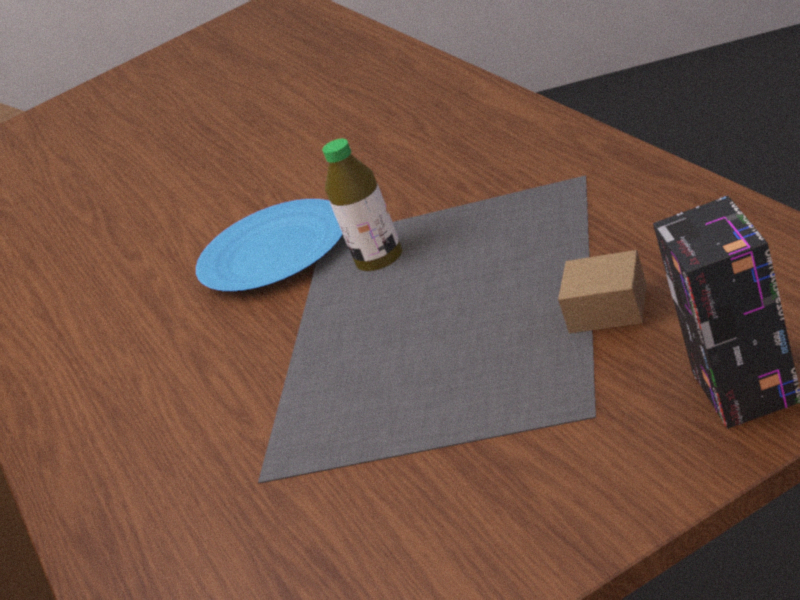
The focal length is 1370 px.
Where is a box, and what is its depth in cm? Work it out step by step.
Position in the image: (729, 310)
Endpoints: (702, 205), (759, 416)
Span in pixels = √((759 - 702)² + (416 - 205)²) = 219 px
Real span ≈ 18.6 cm
Distance = focal length × real span / span in pixels = 1370 × 18.6 / 219 = 116.4 cm
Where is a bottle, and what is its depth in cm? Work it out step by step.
Position in the image: (360, 209)
Endpoints: (333, 141), (382, 267)
Span in pixels = √((382 - 333)² + (267 - 141)²) = 135 px
Real span ≈ 15.8 cm
Distance = focal length × real span / span in pixels = 1370 × 15.8 / 135 = 160.3 cm
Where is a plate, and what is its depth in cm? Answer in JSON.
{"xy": [269, 245], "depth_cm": 171.7}
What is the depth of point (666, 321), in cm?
132.5
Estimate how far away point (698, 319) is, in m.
1.111
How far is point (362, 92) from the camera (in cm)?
204.3
